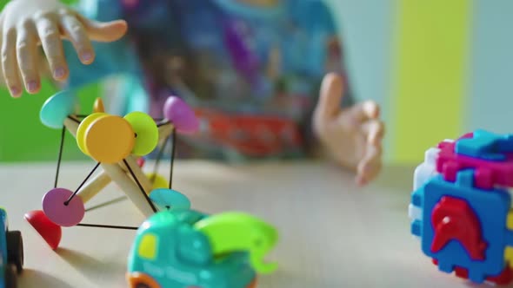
Q1. How far does the wooden geometric toy lie from the point of view of this shot?
A1. 27.3 in

Q2. Can you measure the black elastic cord located at [60, 155] to the yellow wooden disc located at [109, 139]?
A2. 3.9 in

Q3. Does the purple wooden disc located at [63, 209] lie beyond 50 in of the camera? (yes/no)
A3. No

Q4. does the spot at pixel [54, 211] sit further than 10 in away from the lens
(yes/no)
A4. Yes

Q5. Estimate the real-world distance between the spot at pixel [54, 211] and the wooden dowel stick located at [129, 187].
A5. 2.4 in

Q6. What's the camera's distance to the wooden dowel stick located at [129, 187]?
A6. 29.6 in

Q7. Depth to the black elastic cord located at [60, 155], please.
A7. 30.1 in

